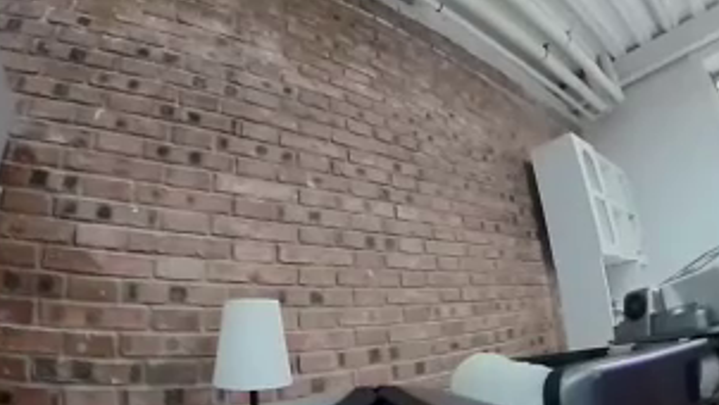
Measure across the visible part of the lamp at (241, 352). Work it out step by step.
Physical size ≈ 13.5 cm
Edges: (217, 352), (286, 352)
Size in pixels = 286 - 217 = 69 px
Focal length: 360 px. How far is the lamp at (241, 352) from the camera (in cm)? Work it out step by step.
Depth = focal length * physical size / size in pixels = 360 * 13.5 / 69 = 70.4 cm
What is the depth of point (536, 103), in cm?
233.6
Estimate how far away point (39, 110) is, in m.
0.68
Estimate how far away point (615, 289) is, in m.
1.95
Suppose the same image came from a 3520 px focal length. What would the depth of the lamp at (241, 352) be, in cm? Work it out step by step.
Depth = focal length * physical size / size in pixels = 3520 * 13.5 / 69 = 688.7 cm
